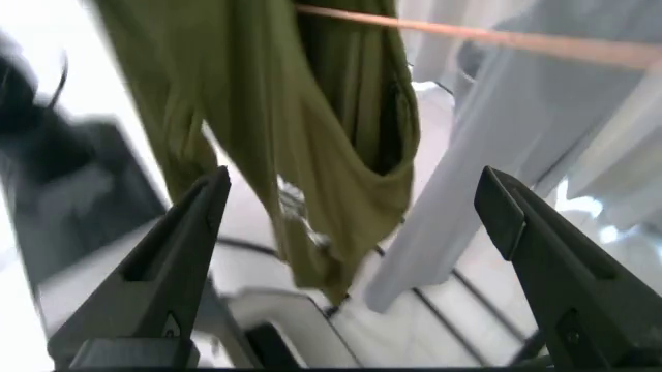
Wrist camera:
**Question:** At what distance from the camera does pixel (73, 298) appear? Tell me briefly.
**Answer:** Depth: 33.5 cm.

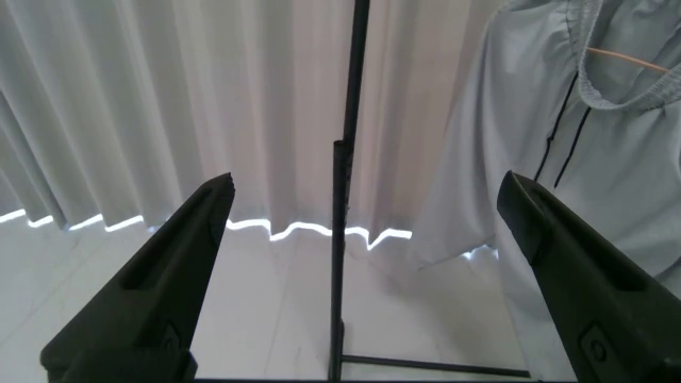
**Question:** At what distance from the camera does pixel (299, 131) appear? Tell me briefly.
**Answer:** Depth: 134.3 cm.

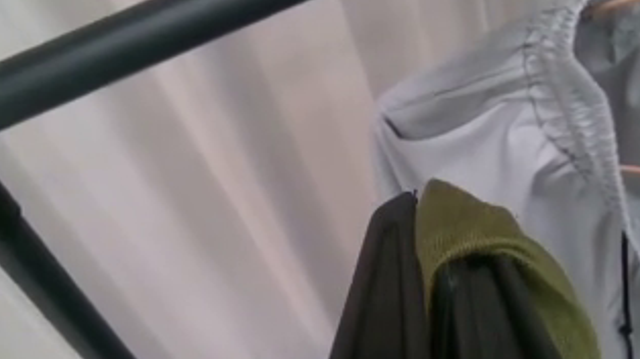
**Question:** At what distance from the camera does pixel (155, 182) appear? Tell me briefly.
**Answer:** Depth: 109.0 cm.

